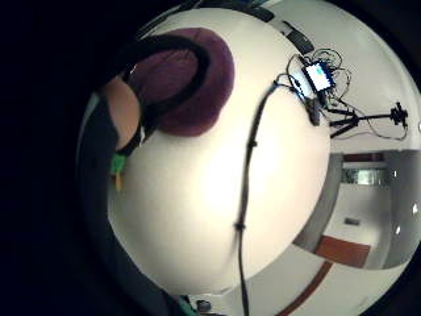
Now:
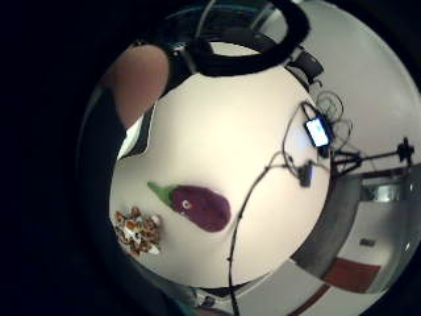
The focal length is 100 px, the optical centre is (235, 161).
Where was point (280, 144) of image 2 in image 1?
[284, 68]
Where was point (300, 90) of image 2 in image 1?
[295, 49]
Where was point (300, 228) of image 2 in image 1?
[314, 183]
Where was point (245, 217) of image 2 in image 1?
[254, 137]
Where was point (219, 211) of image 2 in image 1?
[209, 72]
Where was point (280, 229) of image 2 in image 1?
[299, 178]
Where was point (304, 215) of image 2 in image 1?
[317, 164]
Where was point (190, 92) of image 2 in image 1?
out of view
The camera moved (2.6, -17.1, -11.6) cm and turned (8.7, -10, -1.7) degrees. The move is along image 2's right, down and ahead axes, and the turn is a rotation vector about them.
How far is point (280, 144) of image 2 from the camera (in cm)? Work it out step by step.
Same point in image 1: (284, 68)
Lens distortion: too large to triangulate
Depth by eye ≈ 31.6 cm
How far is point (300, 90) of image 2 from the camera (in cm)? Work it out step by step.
Same point in image 1: (295, 49)
Lens distortion: too large to triangulate
Depth by eye ≈ 40.6 cm
